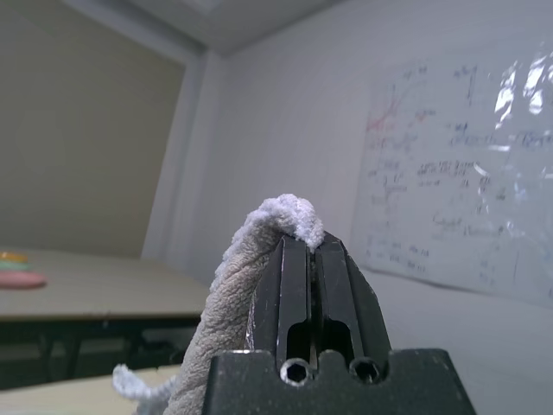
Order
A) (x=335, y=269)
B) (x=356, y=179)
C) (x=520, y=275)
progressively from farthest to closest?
(x=356, y=179) → (x=520, y=275) → (x=335, y=269)

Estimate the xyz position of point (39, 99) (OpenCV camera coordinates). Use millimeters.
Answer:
(-1588, -758, 2290)

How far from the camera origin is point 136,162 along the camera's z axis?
8.909 ft

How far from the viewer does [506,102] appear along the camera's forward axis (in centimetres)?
123.3

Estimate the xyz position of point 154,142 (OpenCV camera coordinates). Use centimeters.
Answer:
(-97.4, -56.5, 280.1)

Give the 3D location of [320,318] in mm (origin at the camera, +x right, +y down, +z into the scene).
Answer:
(12, 27, 85)

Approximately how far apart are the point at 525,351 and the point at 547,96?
0.844 metres

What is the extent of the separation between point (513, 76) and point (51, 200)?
2700 millimetres

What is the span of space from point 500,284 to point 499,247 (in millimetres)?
122

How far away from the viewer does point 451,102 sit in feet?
4.558

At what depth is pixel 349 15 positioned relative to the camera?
195.4cm

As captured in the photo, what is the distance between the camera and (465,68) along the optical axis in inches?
54.04

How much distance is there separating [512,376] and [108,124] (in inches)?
108.97

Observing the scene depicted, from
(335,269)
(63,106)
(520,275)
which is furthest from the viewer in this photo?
(63,106)

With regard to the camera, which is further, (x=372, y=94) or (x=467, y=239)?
(x=372, y=94)

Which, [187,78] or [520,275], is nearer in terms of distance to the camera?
[520,275]

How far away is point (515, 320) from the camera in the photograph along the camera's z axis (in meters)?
1.079

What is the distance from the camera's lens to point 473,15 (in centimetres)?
139.9

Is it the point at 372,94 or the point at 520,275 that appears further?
the point at 372,94

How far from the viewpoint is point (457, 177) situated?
1.308 m

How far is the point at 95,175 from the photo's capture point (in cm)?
252.1

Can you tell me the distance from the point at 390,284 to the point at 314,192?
0.659 metres

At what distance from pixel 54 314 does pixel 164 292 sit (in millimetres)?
575
